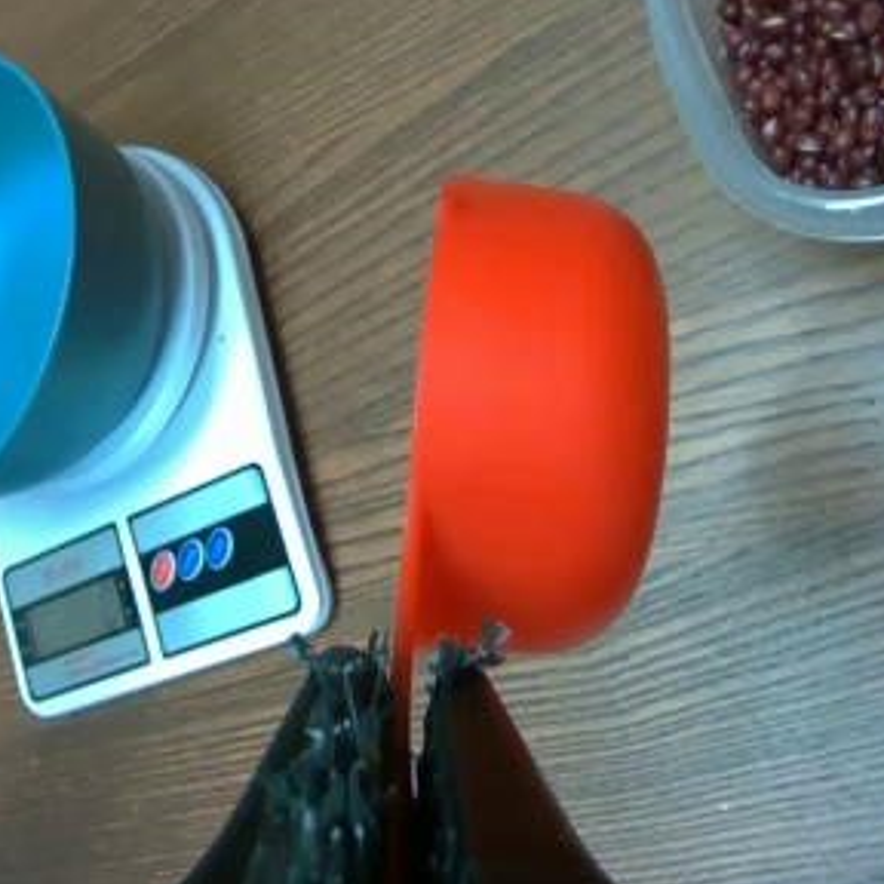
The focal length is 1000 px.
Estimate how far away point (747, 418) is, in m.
0.299
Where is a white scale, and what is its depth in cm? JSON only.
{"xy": [158, 560], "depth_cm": 37.6}
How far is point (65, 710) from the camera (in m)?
0.393
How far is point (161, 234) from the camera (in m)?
0.365
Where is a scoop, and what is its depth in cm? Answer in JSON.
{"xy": [544, 348], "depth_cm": 10.7}
